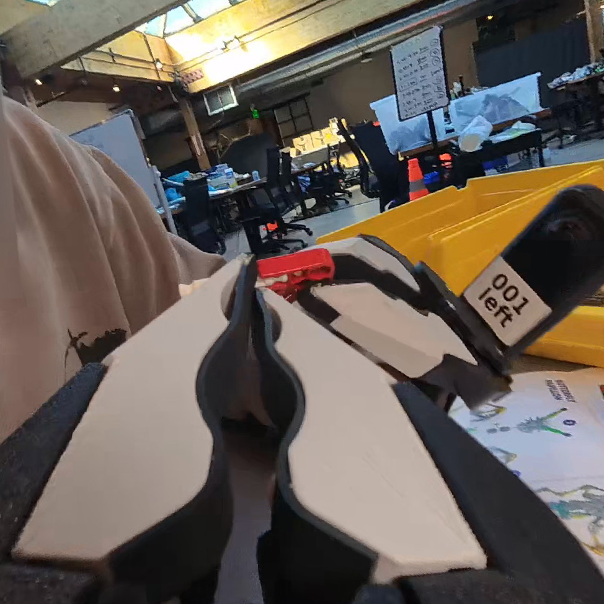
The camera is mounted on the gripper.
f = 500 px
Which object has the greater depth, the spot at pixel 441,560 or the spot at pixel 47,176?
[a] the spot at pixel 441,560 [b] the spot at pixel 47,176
b
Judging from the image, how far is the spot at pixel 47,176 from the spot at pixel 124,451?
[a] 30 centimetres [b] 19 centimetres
a
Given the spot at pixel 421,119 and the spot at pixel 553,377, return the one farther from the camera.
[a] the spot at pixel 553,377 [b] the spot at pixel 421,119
b
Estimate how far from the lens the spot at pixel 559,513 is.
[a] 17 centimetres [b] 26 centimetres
b
